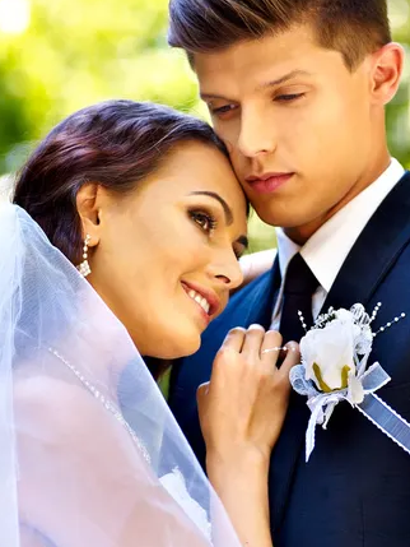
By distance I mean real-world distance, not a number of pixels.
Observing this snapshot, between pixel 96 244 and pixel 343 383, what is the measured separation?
76 centimetres

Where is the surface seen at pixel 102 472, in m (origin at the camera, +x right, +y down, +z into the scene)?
(-0.23, 0.45, 2.78)

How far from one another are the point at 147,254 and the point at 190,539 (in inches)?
30.6

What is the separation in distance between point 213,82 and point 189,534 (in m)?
1.18

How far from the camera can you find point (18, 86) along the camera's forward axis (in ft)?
36.6

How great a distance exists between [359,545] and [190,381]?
91 centimetres

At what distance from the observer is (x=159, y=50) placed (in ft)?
34.1

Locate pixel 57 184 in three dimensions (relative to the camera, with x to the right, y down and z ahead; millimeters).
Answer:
(-398, -241, 3269)

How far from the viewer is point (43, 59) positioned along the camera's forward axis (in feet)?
37.2

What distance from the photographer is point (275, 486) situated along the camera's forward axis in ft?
10.2

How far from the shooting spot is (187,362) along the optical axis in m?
3.71

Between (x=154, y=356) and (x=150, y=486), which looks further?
(x=154, y=356)

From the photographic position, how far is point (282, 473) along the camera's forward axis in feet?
10.2

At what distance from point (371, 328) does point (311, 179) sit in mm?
424

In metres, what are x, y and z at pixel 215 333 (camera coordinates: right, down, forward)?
(0.03, 0.18, 3.70)

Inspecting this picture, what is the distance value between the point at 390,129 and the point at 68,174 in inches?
273

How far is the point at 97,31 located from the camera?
11.3 meters

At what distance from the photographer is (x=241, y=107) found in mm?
3188

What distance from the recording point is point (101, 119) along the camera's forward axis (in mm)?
3352
